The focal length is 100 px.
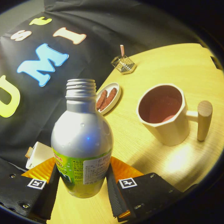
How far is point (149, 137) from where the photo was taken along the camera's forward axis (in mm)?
269

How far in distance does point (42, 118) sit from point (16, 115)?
20.7cm

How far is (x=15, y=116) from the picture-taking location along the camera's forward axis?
1.592ft

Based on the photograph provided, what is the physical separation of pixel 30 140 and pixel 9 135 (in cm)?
19.2

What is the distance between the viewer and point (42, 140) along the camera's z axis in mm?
611

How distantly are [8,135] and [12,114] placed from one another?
8.35 inches

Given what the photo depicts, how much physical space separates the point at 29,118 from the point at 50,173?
2.293ft

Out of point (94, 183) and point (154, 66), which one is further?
point (154, 66)

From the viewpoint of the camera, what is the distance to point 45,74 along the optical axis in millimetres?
571

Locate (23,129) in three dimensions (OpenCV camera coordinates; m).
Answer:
(-0.634, 0.150, 0.525)

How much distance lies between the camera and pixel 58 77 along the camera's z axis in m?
0.63

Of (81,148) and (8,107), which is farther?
(8,107)

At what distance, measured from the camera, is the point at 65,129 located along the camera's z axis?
0.246 ft

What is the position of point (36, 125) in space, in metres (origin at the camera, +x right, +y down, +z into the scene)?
(-0.529, 0.105, 0.580)

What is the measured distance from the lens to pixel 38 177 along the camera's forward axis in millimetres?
59

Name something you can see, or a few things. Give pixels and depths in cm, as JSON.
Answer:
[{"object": "uncapped silver aluminium bottle", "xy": [82, 140], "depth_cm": 7.3}]

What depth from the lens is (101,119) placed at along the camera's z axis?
91 mm

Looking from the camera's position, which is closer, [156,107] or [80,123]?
[80,123]
